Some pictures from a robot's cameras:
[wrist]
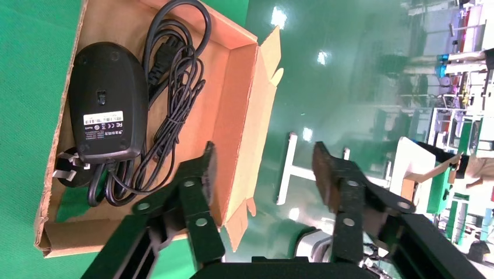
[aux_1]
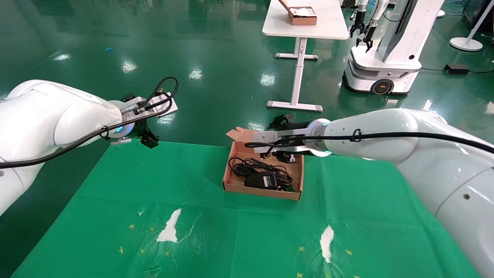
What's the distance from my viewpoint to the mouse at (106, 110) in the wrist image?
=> 19.9 cm.
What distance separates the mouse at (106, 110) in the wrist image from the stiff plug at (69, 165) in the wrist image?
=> 5.8 cm.
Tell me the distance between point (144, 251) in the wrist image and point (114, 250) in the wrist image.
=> 1.1 cm.
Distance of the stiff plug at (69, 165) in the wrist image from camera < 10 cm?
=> No.
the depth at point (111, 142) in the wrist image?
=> 19.8 cm.
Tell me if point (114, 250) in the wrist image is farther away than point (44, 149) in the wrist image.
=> No.
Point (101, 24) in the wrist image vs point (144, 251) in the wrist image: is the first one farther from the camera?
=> Yes.
